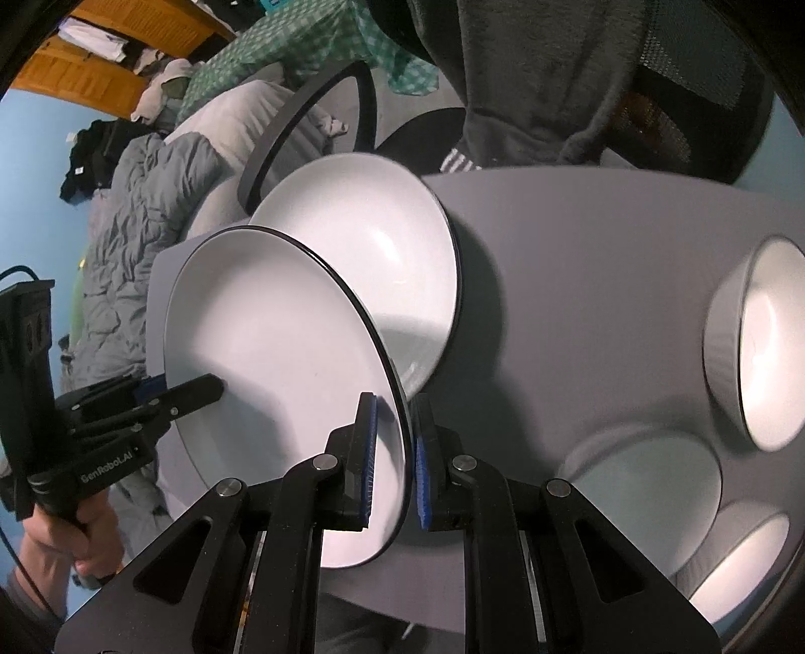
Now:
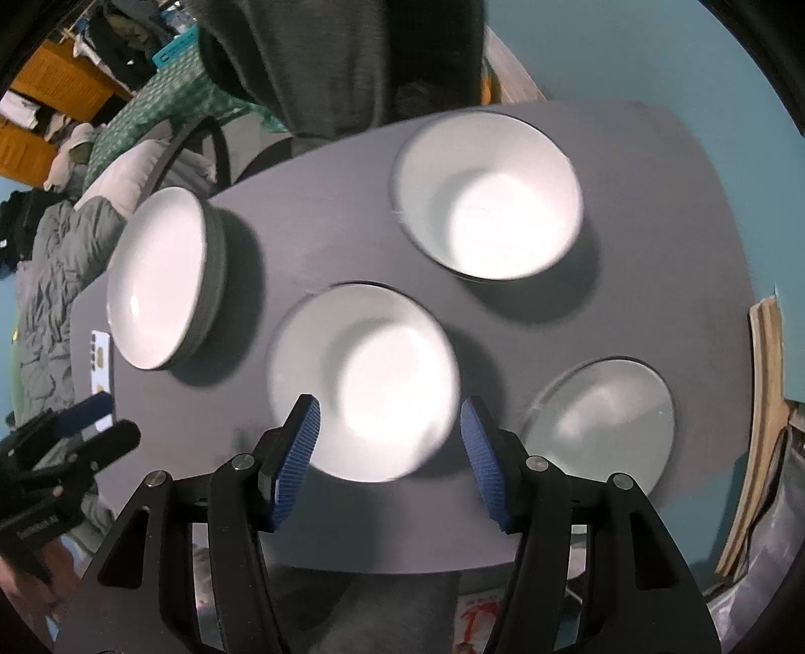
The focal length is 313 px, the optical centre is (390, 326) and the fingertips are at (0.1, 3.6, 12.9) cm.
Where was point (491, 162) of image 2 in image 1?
[766, 278]
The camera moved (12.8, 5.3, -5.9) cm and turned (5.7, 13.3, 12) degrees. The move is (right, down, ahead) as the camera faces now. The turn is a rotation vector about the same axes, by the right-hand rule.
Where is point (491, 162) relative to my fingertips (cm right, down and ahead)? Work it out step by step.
In image 1: (766, 278)
Lens distortion: too large to triangulate
Depth ≈ 18.6 cm
Right of the camera ≈ 7.0 cm
Down from the camera ≈ -11.3 cm
From the fingertips = (right, down, depth) - fingertips = (7.0, -11.3, 18.6) - (0.1, 3.6, 12.9) = (6.9, -14.9, 5.7) cm
Would closing now pinch that exact spot? no
